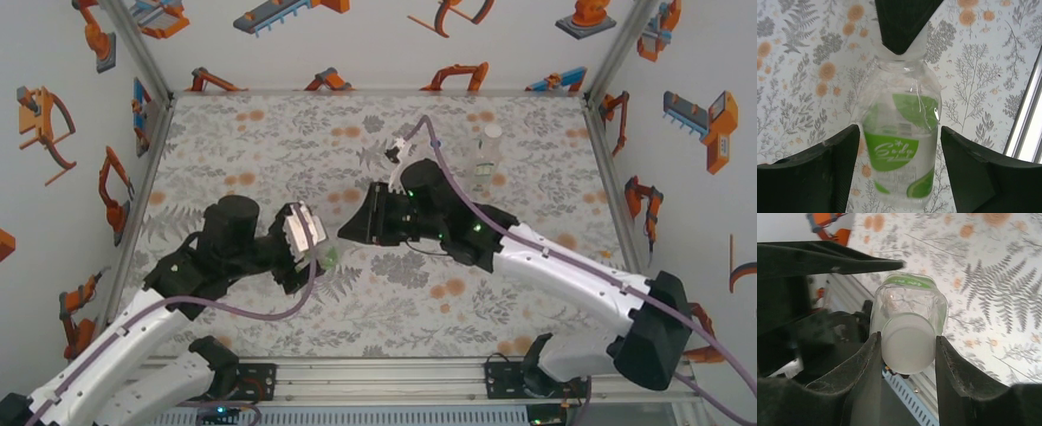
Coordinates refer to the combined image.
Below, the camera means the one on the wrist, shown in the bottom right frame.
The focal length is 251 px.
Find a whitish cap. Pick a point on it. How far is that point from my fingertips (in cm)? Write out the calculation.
Where the fingertips would meet: at (911, 339), depth: about 14.9 cm
Whitish cap: at (907, 343), depth: about 13.8 cm
Forward = object depth - fingertip depth = 13.8 - 14.9 = -1.1 cm
Right of the fingertips: about -0.2 cm
Down from the fingertips: about 0.1 cm
Total distance = sqrt(forward^2 + right^2 + down^2) = sqrt((-1.1)^2 + (-0.2)^2 + 0.1^2) = 1.1 cm
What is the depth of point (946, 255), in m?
0.414
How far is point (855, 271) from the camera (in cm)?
18.5
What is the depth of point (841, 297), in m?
0.670
